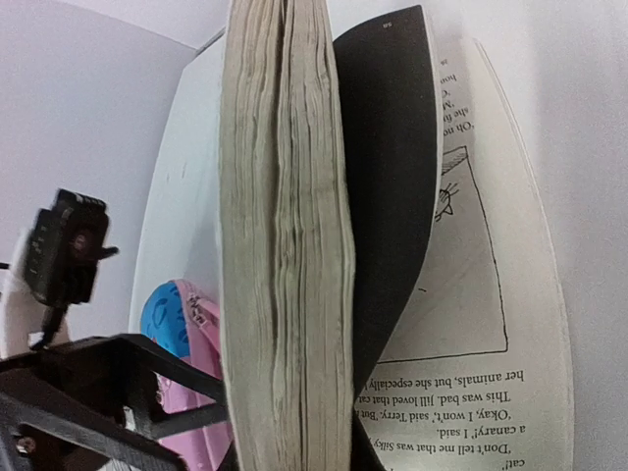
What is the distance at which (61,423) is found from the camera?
0.270 ft

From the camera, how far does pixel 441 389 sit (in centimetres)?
11.9

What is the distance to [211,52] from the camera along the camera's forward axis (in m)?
0.398

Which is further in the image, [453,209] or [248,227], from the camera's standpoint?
[453,209]

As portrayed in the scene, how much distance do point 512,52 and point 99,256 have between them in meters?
0.219

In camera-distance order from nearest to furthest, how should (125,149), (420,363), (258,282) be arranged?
(258,282)
(420,363)
(125,149)

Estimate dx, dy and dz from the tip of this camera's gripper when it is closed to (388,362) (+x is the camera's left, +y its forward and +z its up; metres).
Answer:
(-0.033, 0.042, -0.003)

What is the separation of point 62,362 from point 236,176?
0.449 ft

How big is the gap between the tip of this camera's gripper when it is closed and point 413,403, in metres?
0.056

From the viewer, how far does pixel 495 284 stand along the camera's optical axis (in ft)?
0.368

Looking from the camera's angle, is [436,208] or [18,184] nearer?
[436,208]

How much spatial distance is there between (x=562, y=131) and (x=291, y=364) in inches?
4.65

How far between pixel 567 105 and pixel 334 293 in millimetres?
112

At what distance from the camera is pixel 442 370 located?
0.121 metres

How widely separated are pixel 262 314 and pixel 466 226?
0.096 metres

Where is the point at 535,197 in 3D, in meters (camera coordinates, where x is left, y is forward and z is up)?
(-0.083, 0.104, 0.014)

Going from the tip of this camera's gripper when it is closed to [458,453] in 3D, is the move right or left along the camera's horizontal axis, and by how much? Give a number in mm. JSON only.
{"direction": "right", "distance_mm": 58}

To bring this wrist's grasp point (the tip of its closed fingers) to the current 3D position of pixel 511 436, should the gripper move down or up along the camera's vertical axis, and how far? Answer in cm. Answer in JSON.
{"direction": "down", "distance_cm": 2.2}

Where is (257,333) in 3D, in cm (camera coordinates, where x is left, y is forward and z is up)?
(1.0, 6.3, -1.9)

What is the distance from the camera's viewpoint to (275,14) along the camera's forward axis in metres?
0.066

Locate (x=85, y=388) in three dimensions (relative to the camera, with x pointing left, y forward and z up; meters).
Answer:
(0.113, 0.135, -0.078)

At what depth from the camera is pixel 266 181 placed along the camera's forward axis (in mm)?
64

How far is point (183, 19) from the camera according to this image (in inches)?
16.44

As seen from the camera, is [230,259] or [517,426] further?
[517,426]

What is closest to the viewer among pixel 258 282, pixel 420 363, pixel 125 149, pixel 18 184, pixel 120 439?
pixel 258 282

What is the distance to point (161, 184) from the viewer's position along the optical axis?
0.443 meters

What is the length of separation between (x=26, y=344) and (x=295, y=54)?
0.183 meters
